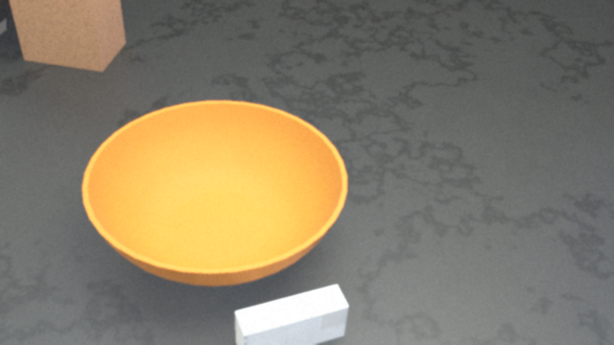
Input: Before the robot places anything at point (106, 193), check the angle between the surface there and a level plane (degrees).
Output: 61 deg
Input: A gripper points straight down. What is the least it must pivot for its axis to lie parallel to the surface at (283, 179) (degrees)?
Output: 48 deg
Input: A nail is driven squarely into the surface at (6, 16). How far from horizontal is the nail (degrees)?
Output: 15 deg
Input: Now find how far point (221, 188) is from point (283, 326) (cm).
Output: 14.8 cm
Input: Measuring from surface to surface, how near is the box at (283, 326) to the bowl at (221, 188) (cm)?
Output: 1.6 cm
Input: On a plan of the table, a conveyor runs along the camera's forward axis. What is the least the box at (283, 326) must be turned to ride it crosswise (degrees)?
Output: 21 deg
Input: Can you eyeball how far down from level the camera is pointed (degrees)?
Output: 40 deg
